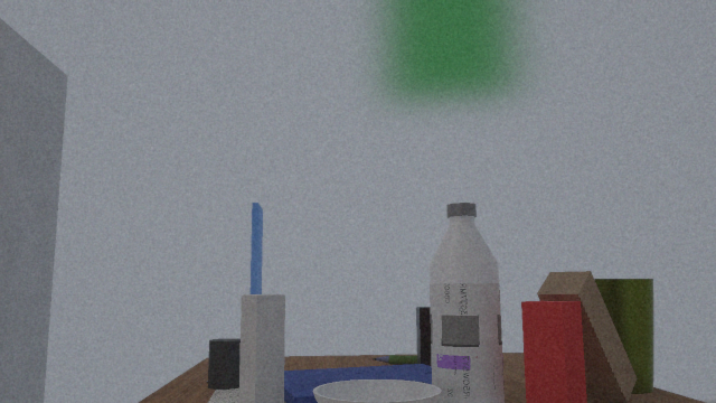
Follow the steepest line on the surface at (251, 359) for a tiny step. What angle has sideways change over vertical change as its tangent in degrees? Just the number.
0

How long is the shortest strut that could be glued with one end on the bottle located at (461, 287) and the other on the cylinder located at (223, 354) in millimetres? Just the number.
241

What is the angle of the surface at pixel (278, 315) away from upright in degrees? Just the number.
0

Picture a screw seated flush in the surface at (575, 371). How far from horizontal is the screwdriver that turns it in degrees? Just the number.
0

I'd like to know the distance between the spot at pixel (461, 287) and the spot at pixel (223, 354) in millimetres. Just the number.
304

